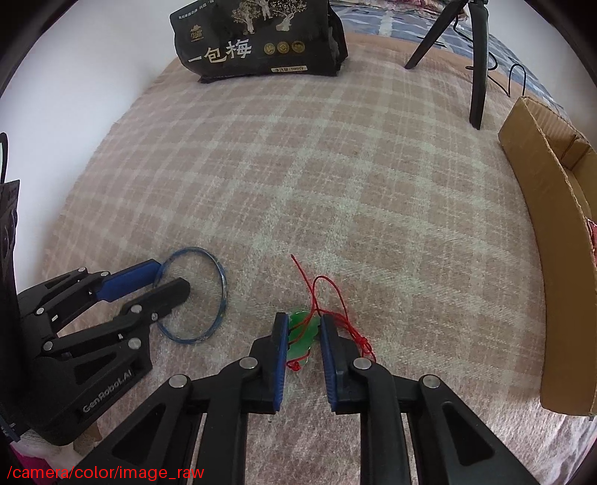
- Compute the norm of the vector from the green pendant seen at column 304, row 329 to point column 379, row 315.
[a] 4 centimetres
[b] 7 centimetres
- a
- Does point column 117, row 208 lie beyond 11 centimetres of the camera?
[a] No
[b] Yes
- b
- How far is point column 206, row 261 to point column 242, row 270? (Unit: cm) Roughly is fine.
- 3 centimetres.
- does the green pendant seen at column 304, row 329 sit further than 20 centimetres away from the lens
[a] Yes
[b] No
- b
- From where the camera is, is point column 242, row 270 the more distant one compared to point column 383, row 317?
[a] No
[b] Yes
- b
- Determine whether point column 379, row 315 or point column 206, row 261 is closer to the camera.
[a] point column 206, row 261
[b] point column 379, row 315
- b
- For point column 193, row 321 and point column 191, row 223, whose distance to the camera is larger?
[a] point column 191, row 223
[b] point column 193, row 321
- a
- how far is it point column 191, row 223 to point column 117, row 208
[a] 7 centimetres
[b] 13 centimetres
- b
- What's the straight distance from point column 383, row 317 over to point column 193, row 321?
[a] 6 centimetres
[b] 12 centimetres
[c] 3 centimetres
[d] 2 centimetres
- b
